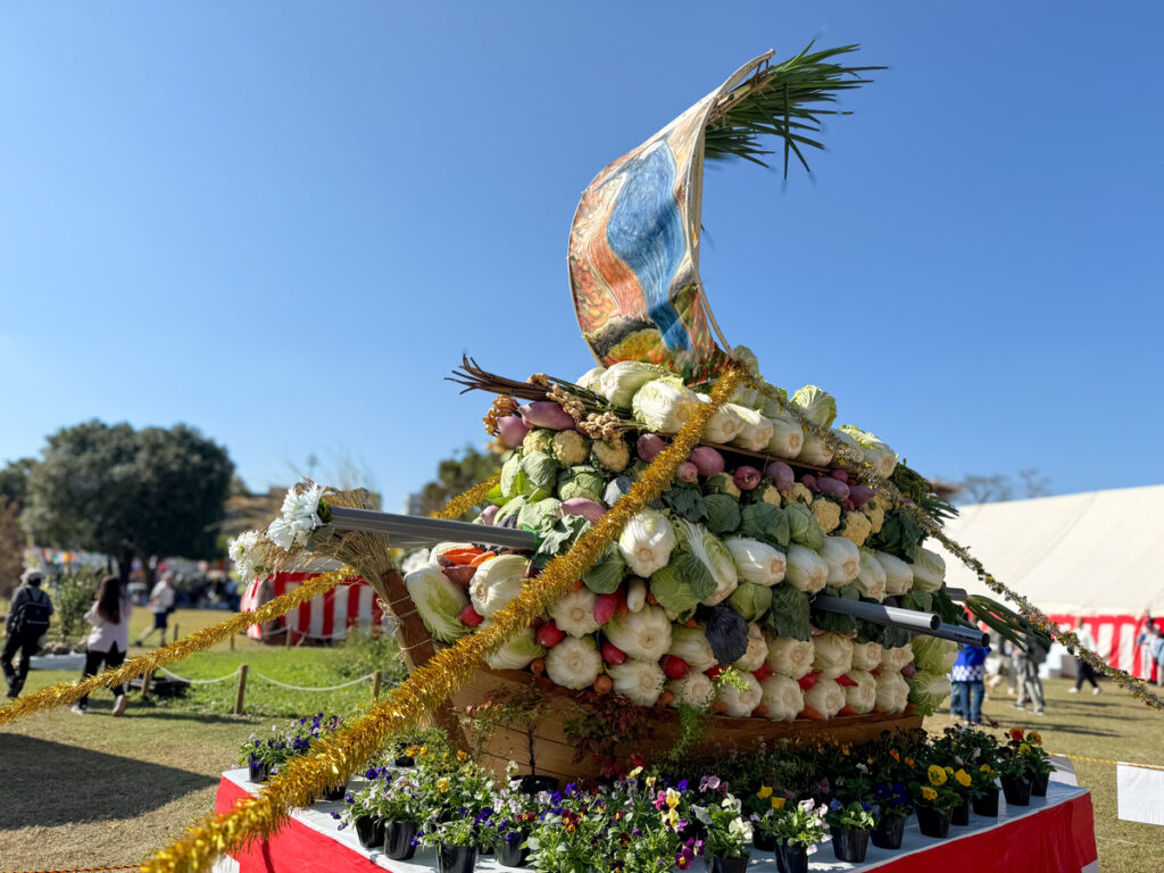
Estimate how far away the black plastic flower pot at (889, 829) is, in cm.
411.3
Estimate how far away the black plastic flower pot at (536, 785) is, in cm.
400.0
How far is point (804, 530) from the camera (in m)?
4.789
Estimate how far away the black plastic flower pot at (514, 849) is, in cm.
354.7
